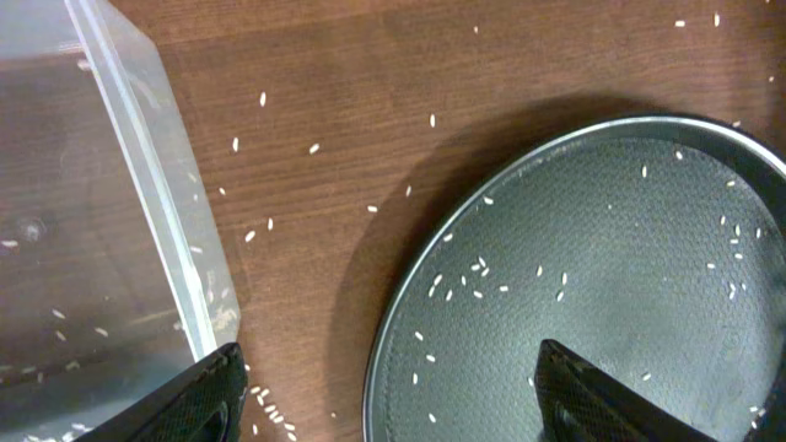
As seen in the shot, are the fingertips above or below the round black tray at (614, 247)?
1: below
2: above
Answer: 1
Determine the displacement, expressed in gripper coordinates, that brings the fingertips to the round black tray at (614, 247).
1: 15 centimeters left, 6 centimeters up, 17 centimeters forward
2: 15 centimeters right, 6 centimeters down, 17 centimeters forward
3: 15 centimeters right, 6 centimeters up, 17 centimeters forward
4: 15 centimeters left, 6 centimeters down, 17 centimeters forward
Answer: 2
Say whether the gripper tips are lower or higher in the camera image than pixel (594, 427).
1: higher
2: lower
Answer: 1
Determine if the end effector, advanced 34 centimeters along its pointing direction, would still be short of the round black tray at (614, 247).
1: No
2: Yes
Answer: 1
